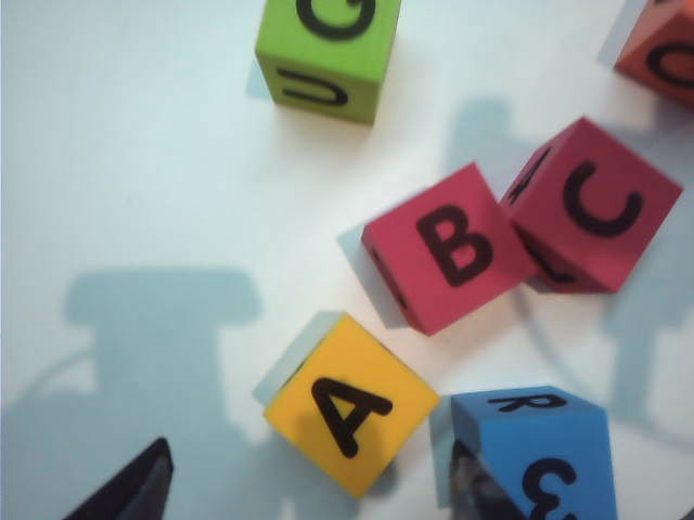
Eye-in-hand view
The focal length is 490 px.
### If air were blown at the orange block near (656, 54) from the photo's middle outward, which way would the orange block near (656, 54) be pushed, left or right?
right

### To slide the orange block near (656, 54) toward the centre of the photo, which side of it should I push, right or left?
right

### If columns are counted from the image's right edge, is the cube near (321, 49)'s column number minus the blue block near (538, 438)'s positive or negative?
positive

### Putting the cube near (321, 49) and the red block near (447, 251) in a lunchbox without changing their sideways order in the image, on which side does the cube near (321, 49) end up: right or left?
left

### If you crop this photo from the top edge downward, is the blue block near (538, 438) the last of the two to be cut away, compared with the orange block near (656, 54)?
yes

